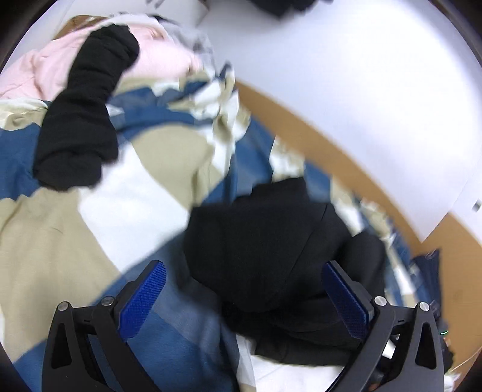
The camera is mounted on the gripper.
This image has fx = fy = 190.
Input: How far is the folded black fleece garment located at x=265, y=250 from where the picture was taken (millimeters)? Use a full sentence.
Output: The distance between the camera and the folded black fleece garment located at x=265, y=250 comes out to 133 millimetres.
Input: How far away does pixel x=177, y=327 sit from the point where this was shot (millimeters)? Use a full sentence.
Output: Pixel x=177, y=327 appears at a camera distance of 123 millimetres.
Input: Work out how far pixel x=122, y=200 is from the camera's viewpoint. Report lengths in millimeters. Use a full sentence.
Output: The distance between the lens and pixel x=122, y=200 is 196 millimetres.
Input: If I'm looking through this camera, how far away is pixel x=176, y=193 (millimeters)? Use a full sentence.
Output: Judging by eye, pixel x=176, y=193 is 261 millimetres from the camera.
